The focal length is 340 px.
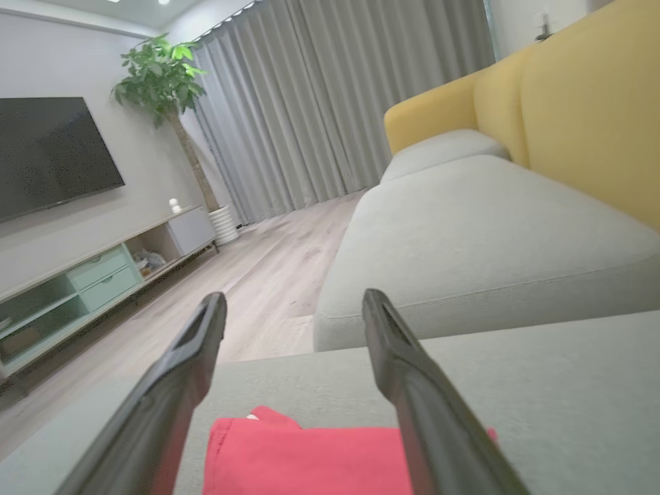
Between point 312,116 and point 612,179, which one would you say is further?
point 312,116

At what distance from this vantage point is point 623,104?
25.00 inches

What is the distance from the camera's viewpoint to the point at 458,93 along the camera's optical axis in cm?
244.6

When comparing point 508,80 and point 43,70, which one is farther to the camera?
point 43,70

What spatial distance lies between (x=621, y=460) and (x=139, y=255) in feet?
9.425

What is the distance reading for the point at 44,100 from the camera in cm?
213.2

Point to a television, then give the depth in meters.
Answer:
[9,159], 1.831 meters

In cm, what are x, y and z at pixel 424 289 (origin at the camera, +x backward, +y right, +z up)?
(-55.8, 15.0, -6.9)

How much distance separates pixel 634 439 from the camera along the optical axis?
0.694 feet

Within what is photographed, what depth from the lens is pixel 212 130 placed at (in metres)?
3.833

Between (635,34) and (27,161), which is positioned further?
(27,161)

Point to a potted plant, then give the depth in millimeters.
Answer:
(160, 69), 2778 millimeters

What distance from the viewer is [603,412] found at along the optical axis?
0.237 metres

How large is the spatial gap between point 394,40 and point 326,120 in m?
0.878

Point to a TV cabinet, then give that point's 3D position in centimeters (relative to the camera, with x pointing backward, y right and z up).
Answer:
[78,288], at (-183.5, -149.6, -23.8)

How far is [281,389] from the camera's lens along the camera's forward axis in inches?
14.63

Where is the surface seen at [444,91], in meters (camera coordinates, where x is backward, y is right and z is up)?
(-2.509, 0.779, 1.067)

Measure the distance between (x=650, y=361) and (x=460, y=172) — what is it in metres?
0.977

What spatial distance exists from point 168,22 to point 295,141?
1774mm

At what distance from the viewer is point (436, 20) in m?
3.065
